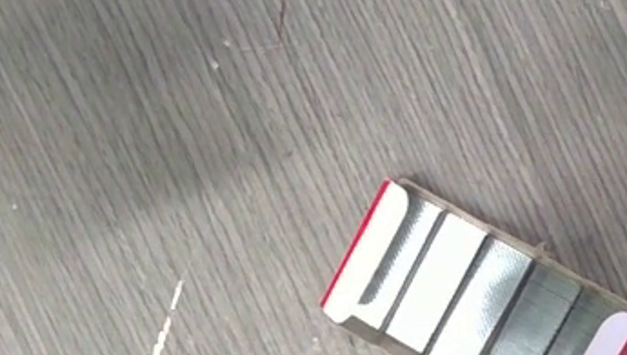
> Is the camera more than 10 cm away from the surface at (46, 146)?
yep
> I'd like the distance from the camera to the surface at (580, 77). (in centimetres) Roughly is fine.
about 19 cm
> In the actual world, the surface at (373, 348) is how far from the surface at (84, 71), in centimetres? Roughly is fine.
about 11 cm
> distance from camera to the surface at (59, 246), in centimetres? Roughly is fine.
about 24 cm
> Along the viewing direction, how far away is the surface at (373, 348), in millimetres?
about 206 mm
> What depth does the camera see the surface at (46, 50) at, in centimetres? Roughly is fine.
about 24 cm
